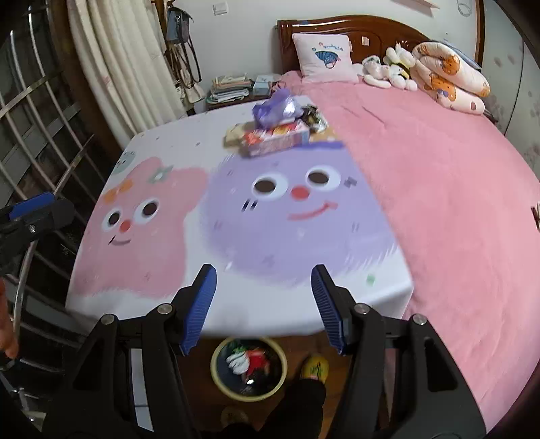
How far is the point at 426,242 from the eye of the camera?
0.429m

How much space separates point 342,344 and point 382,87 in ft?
5.216

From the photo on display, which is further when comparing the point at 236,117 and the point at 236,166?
the point at 236,117

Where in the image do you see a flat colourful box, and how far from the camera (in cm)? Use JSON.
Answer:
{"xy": [275, 139], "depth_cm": 44.2}

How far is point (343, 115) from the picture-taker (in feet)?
2.665

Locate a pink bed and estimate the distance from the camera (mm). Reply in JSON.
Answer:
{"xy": [439, 169], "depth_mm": 590}

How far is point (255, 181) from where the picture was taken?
41.5cm

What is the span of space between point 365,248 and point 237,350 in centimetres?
67.9

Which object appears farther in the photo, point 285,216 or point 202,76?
point 202,76

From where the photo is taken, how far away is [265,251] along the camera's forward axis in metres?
0.320

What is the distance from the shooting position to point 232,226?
35.5cm

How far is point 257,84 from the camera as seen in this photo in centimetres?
116.4

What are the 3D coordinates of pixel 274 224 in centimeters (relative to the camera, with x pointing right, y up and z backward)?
(1.6, -1.9, -34.7)

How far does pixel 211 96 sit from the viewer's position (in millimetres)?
1195

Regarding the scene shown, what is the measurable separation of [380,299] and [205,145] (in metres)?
0.538

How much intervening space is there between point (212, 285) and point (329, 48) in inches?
59.69

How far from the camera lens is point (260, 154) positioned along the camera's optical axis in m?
0.459

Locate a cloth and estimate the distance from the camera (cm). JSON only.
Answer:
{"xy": [236, 209], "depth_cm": 37.7}

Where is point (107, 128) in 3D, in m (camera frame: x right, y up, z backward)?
(-0.743, 0.395, -0.711)

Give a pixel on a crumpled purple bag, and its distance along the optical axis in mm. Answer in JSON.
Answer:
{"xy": [277, 108], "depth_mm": 441}

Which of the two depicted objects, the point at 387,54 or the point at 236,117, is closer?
the point at 236,117

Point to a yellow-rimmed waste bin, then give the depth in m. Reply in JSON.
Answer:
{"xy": [249, 368], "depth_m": 0.644}
